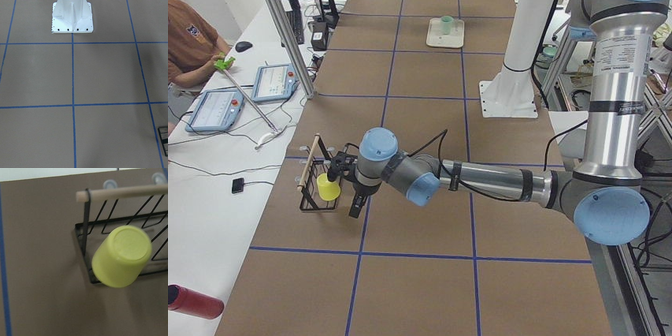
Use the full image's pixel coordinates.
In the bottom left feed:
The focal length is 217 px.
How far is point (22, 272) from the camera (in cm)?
42.4
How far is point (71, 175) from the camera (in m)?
0.51
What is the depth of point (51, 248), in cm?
44.4
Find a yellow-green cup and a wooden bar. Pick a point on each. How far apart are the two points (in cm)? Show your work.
Yellow-green cup: at (121, 256), depth ≈ 26.8 cm
Wooden bar: at (149, 191), depth ≈ 28.1 cm
Offset in the image plane ≈ 9.3 cm
Depth offset = 28.1 - 26.8 = 1.3 cm
Total distance = √(offset in the image plane² + depth offset²) = √(9.3² + 1.3²) = 9.4 cm
